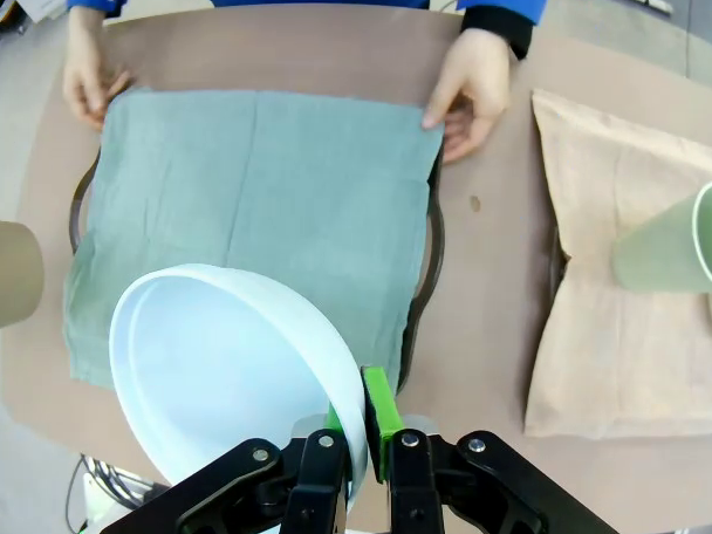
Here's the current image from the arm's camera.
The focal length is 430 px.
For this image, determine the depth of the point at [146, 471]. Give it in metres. 0.418 m
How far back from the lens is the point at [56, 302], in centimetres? 44.8 cm
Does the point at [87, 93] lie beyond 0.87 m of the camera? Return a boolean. false
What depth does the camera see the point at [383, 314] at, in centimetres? 40.5 cm
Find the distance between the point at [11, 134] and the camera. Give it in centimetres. 149.0 cm
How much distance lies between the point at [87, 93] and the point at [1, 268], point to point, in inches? 13.3 in
